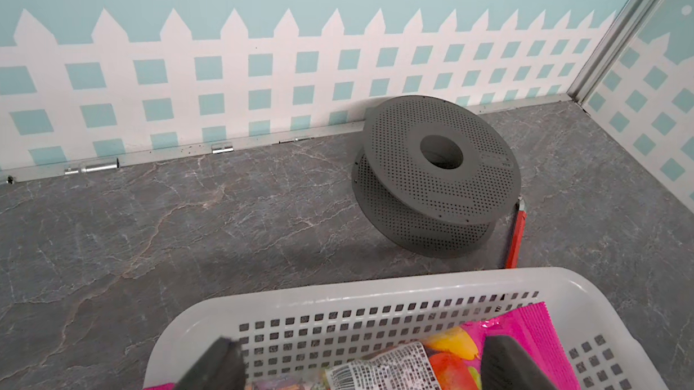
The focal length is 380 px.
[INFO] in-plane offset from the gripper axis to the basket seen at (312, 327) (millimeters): 33 to the left and 146 down
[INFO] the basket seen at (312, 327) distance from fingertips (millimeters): 197
